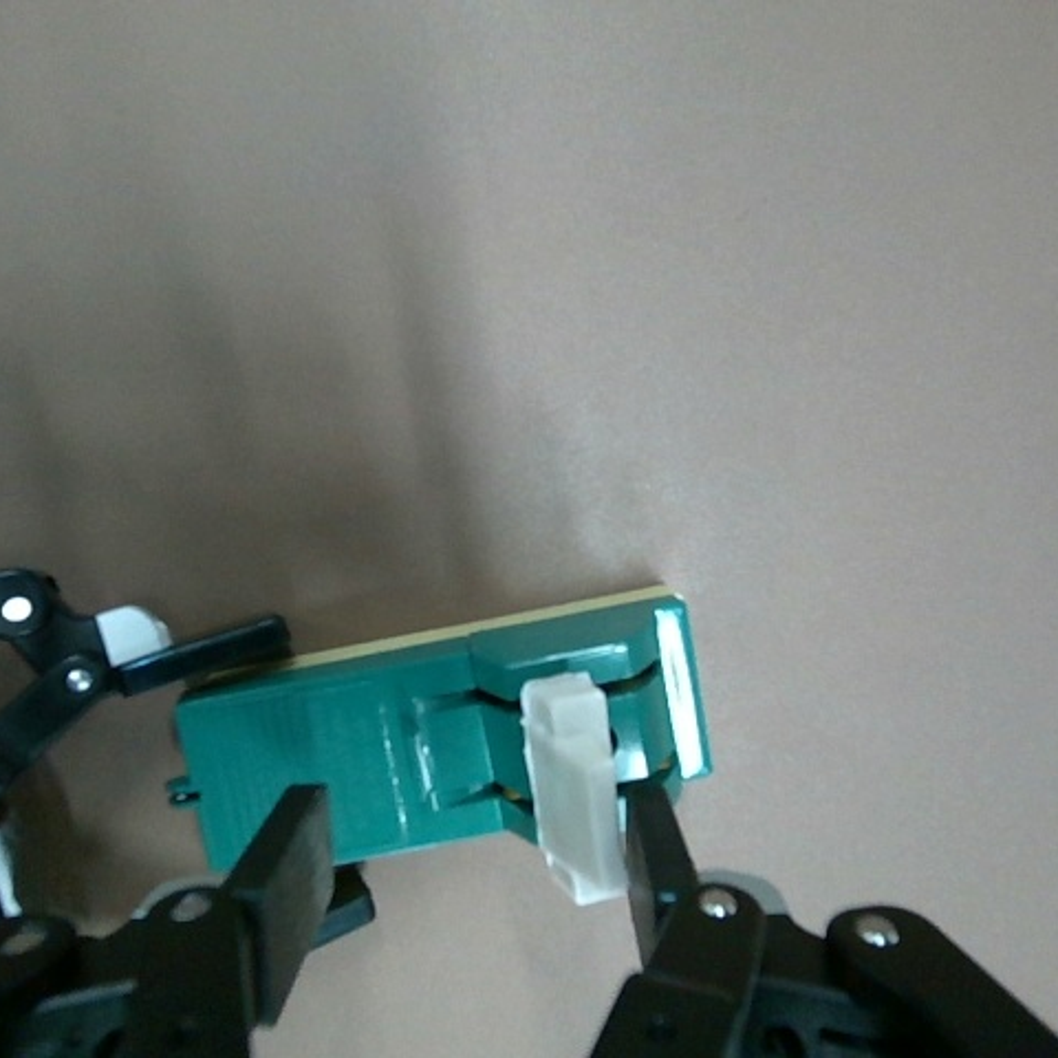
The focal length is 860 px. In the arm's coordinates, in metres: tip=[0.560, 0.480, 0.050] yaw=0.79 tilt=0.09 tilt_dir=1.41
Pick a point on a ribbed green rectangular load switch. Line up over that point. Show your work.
Ribbed green rectangular load switch: pixel (404, 726)
Going straight down, the gripper lands at: (466, 785)
Offset right in the picture ≈ -0.013 m
Offset up in the picture ≈ 0.013 m
Picture right, in the arm's axes = (cos(yaw), sin(yaw)) = (cos(0.79), sin(0.79)) = (0.704, 0.710)
Picture up, in the arm's axes = (-sin(yaw), cos(yaw)) = (-0.710, 0.704)
Move = offset right × picture right + offset up × picture up = -0.013 × (0.704, 0.710) + 0.013 × (-0.710, 0.704) = (-0.018, 0.000) m
Goal = tip + move = (0.560, 0.480) + (-0.018, 0.000) = (0.542, 0.480) m
Distance to move = √((-0.018)² + 0.000²) = 0.018 m
Lined up before moving (within 0.02 m)? 0.018 < 0.02, so yes
